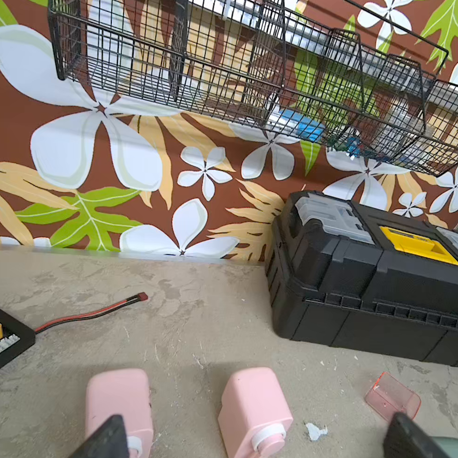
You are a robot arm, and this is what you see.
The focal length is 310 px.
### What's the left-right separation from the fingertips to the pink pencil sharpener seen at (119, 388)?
left: 13.0 centimeters

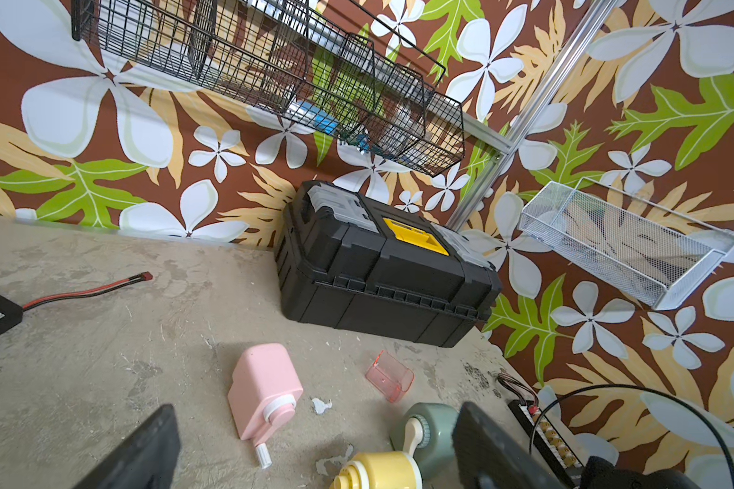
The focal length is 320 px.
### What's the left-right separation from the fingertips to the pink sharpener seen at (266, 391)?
left: 5.6 centimeters

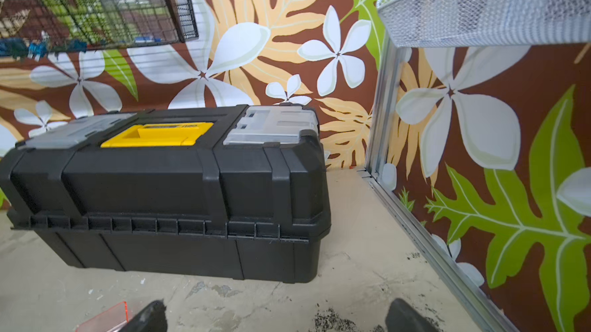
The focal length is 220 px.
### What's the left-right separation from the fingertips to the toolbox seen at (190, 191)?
left: 9.1 centimeters

